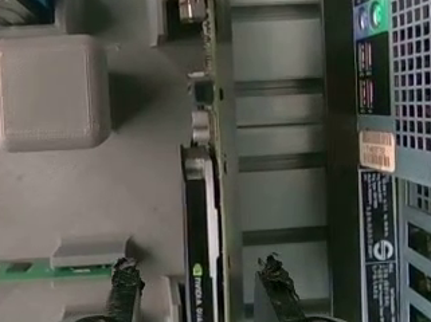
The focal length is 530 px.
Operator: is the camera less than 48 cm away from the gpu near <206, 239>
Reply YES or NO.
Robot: YES.
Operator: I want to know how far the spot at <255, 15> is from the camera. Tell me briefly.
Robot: The spot at <255, 15> sits about 27.6 cm away.
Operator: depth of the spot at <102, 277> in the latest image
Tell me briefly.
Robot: Looks like 24.8 cm.
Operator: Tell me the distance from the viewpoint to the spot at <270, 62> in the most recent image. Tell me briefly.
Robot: Looks like 27.9 cm.
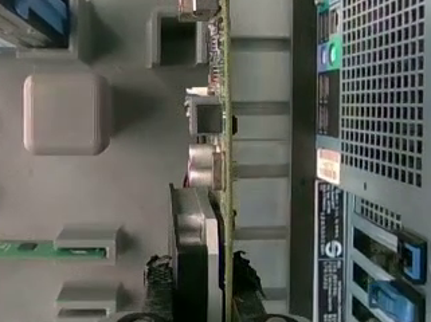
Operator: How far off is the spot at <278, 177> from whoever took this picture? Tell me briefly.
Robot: I'd say 33.9 cm.
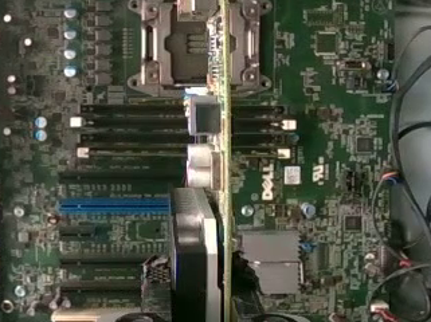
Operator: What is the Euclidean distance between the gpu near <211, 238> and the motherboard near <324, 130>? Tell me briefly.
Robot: It's about 27.4 cm.
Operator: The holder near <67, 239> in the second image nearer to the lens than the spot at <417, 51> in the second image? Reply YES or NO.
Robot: NO.
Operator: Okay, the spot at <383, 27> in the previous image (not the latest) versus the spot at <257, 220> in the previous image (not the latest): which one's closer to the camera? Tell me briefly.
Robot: The spot at <383, 27> in the previous image (not the latest) is in front.
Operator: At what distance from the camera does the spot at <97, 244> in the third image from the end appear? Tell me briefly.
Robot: 26.8 cm, roughly.
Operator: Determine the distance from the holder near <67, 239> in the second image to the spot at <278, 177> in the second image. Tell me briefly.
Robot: Roughly 13.4 cm.
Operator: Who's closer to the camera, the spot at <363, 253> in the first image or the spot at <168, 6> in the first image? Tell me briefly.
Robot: The spot at <168, 6> in the first image.
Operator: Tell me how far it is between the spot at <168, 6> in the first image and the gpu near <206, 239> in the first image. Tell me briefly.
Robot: Best guess: 10.6 cm.
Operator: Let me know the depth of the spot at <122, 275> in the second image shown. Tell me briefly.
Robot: Roughly 32.9 cm.
